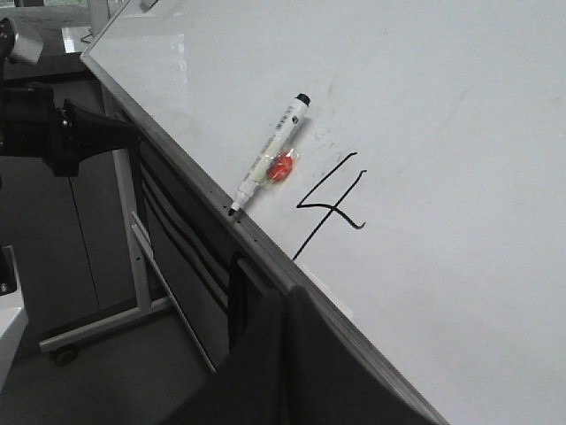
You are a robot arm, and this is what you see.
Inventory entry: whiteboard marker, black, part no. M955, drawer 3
Prompt: What's the camera-distance offset of the spot at pixel [112, 288] beyond the spot at pixel [139, 192] (inches)?
Response: 7.7 in

Prompt: Does the marker located at [270, 156] sit beyond the 12 in mark from the camera? (yes/no)
Response: Yes

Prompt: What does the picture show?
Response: A tilted view of a white surface with a handwritten black 4, a marker and a small red item in clear wrapping, with dark gripper parts in view.

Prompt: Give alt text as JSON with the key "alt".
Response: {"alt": "White surface with a handwritten 4, a marker and a small red wrapped item near its edge"}

Prompt: what is distance of the spot at pixel [501, 234] to the camera
Answer in inches.
Response: 10.6 in

Prompt: What's the depth of the spot at pixel [265, 324] in this frame (inches)?
Response: 3.6 in

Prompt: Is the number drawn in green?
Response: No, it's drawn in black.

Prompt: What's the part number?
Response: M955

